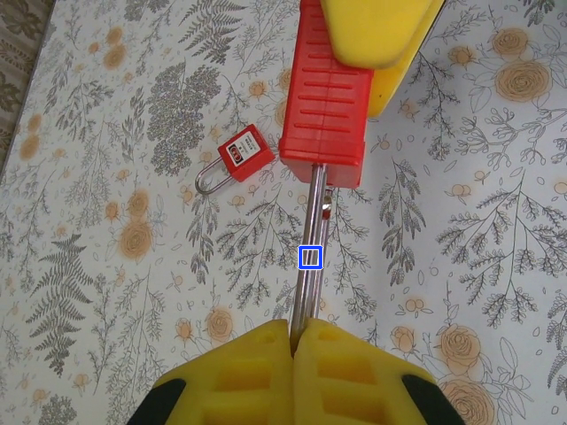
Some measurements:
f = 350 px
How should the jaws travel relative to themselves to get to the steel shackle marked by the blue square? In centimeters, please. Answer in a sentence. In the end effector's own frame, reaching the steel shackle marked by the blue square takes a move of 0.4 cm to the right, 2.6 cm up and 0.1 cm forward.
